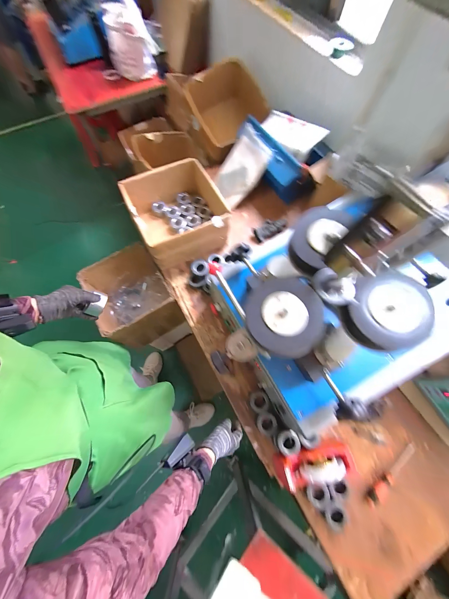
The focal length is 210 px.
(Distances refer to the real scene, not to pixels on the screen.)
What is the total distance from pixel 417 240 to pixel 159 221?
0.86 m

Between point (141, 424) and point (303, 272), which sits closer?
point (303, 272)

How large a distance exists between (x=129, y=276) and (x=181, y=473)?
79.1cm

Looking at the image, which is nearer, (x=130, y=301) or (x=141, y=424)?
(x=141, y=424)

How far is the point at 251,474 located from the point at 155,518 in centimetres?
101.1

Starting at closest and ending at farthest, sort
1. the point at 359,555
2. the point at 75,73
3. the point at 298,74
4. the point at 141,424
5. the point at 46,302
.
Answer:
the point at 46,302 < the point at 141,424 < the point at 359,555 < the point at 298,74 < the point at 75,73

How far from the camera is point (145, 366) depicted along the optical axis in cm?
127.3

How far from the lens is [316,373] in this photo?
0.47m

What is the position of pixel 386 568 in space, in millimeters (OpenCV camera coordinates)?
(420, 697, 551)

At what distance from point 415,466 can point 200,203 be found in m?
1.16

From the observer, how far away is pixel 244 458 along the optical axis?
116.4cm

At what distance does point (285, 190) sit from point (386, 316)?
2.433 feet

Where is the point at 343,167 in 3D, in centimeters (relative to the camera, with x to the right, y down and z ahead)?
(41.3, -45.7, 73.9)

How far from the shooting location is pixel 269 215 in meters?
1.00

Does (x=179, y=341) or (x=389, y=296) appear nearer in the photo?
(x=389, y=296)

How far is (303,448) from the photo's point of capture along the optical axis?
59.4 centimetres

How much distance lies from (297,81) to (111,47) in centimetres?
102.7

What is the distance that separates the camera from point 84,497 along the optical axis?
376mm

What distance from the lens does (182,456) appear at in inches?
17.42

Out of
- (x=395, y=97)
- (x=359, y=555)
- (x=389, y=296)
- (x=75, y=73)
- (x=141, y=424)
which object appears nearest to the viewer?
(x=389, y=296)

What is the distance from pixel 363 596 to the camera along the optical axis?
0.53m

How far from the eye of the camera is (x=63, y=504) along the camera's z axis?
309mm

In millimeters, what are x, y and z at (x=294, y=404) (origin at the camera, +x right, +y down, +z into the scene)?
(179, 271, 548)
